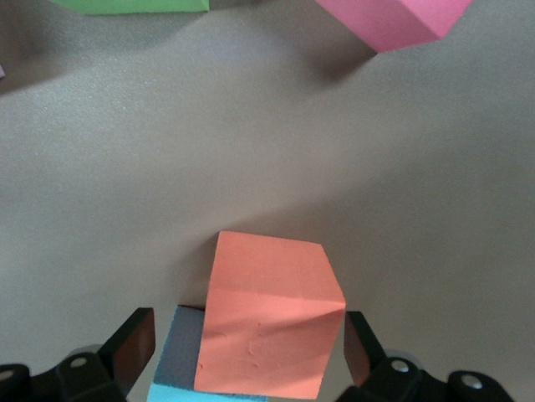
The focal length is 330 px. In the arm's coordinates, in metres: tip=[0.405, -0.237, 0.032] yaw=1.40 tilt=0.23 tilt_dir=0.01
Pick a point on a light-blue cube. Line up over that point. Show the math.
Light-blue cube: pixel (180, 368)
Going straight down, the gripper lands at: (249, 327)
Gap right in the image ≈ -0.036 m
Gap up in the image ≈ -0.020 m
Image right, in the arm's axes = (cos(yaw), sin(yaw)) = (cos(1.40), sin(1.40)) = (0.170, 0.985)
Image up, in the arm's axes = (-sin(yaw), cos(yaw)) = (-0.985, 0.170)
Move = gap right * image right + gap up * image up = -0.036 * (0.170, 0.985) + (-0.020) * (-0.985, 0.170) = (0.014, -0.039) m
New position = tip + move = (0.405, -0.237) + (0.014, -0.039) = (0.419, -0.276) m
Length of the move = sqrt(0.014^2 + (-0.039)^2) = 0.041 m
Lined up already (within 0.02 m)? 0.041 >= 0.02, so no
